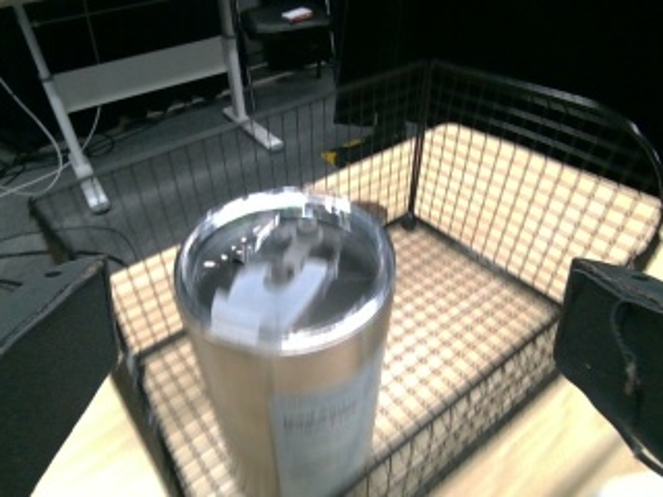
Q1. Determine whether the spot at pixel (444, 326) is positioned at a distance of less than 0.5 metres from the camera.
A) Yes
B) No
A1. A

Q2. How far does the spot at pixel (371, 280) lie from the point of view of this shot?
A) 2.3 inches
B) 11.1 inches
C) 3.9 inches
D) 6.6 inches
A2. D

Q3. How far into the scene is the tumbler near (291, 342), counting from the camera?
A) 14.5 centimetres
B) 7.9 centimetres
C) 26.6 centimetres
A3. A

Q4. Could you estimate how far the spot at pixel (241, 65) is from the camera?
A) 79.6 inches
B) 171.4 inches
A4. A

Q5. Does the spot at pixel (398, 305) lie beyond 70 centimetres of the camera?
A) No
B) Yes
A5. A

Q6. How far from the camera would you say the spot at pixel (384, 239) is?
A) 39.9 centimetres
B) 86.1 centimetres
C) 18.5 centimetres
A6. C

